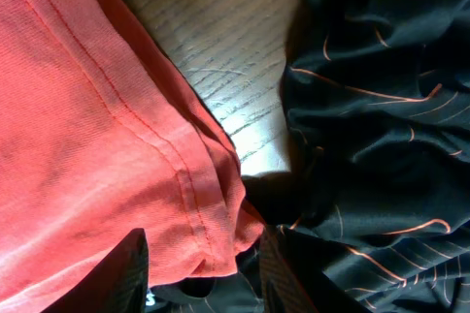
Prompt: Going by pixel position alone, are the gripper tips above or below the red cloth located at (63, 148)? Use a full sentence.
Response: The gripper tips appear below the red cloth located at (63, 148) in the photo.

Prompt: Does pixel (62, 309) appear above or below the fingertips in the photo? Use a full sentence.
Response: In the photo, pixel (62, 309) is below the fingertips.

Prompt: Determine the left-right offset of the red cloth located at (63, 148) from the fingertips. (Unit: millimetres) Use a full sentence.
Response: I need to move sideways to line up with the red cloth located at (63, 148), and the move is 60 millimetres left.

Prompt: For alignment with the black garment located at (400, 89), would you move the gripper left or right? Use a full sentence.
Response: The side of the gripper that the black garment located at (400, 89) is on is the right.

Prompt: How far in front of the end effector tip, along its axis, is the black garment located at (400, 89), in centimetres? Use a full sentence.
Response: The approach depth from the fingertips to the black garment located at (400, 89) is about 3.7 centimetres.

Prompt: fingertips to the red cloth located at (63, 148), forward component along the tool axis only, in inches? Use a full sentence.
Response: Only counting the approach direction, the red cloth located at (63, 148) is forward of the fingertip plane by 1.9 inches.

